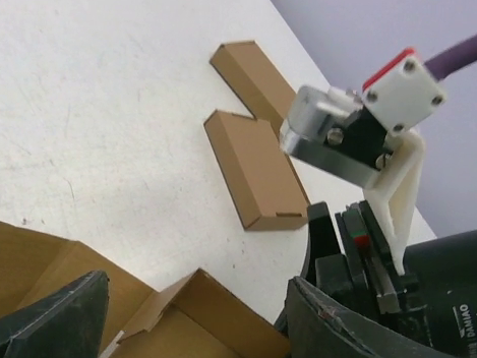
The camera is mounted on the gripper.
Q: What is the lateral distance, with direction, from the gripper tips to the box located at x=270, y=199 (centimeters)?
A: right by 6.2 centimeters
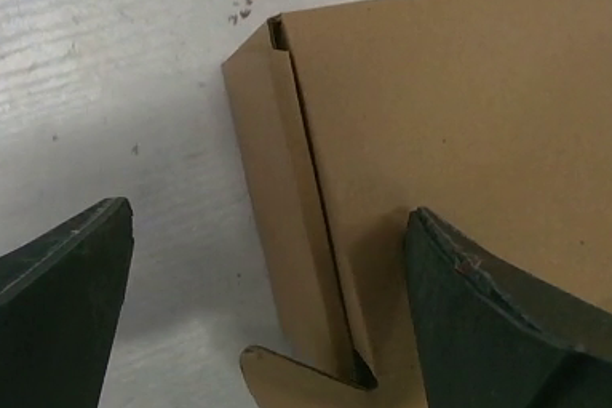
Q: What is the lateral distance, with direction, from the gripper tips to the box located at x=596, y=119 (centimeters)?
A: right by 9.2 centimeters
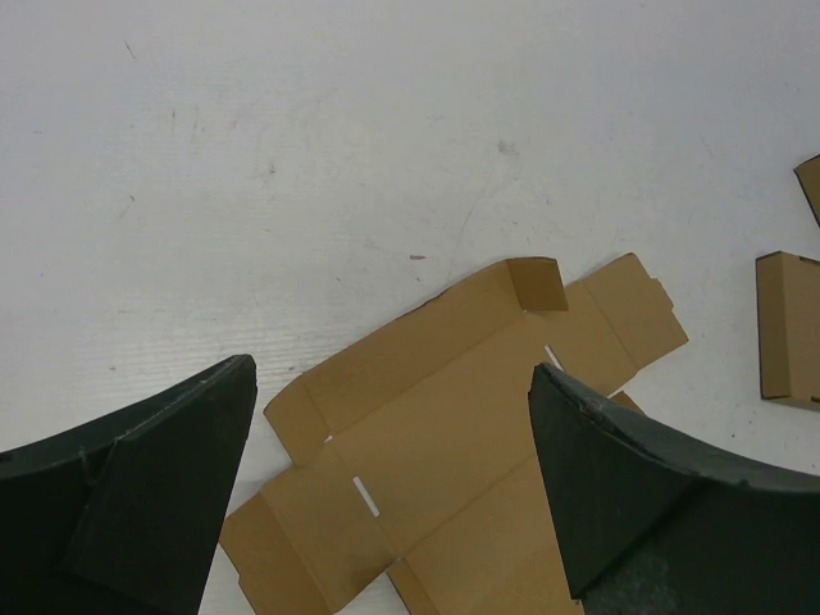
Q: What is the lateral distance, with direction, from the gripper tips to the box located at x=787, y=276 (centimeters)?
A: right by 33.5 centimeters
